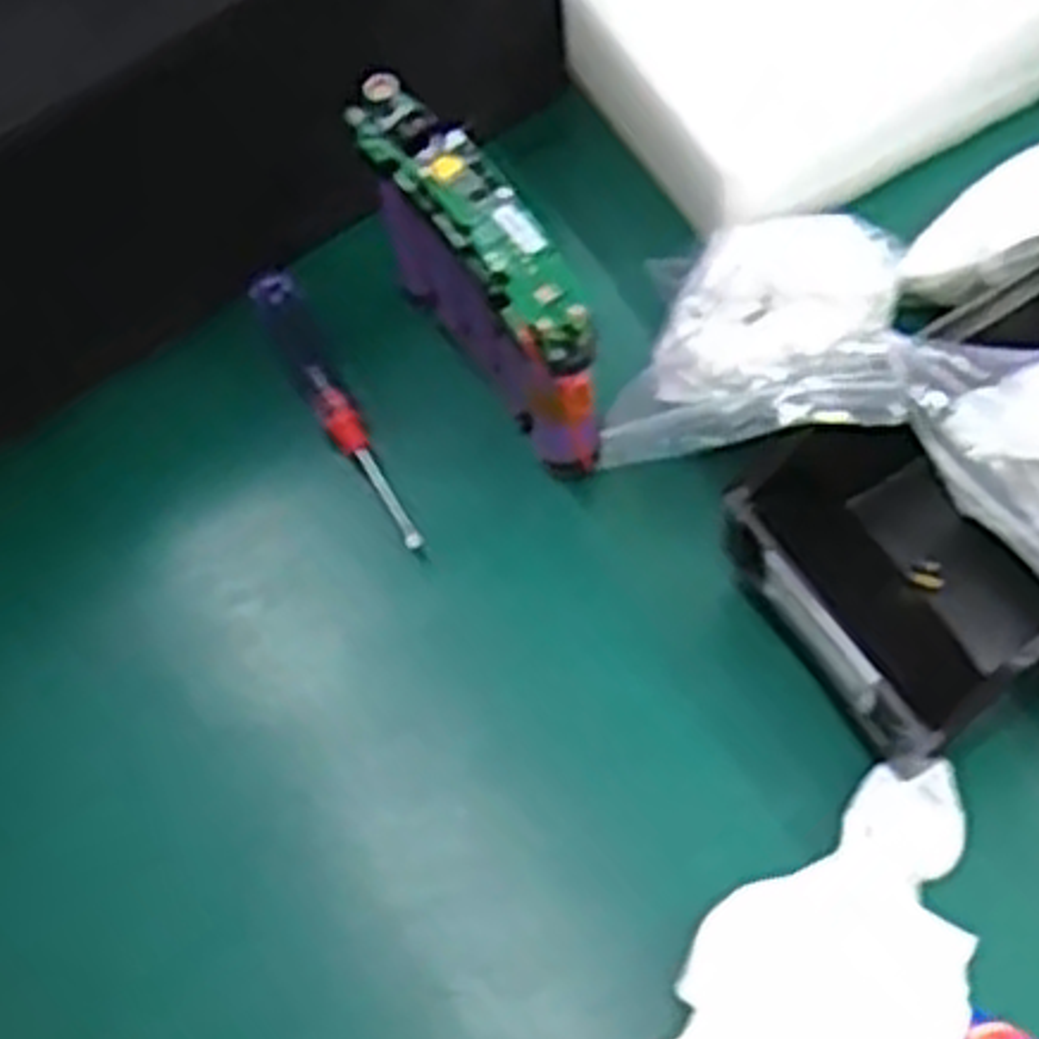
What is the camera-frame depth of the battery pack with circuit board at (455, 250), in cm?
49.2
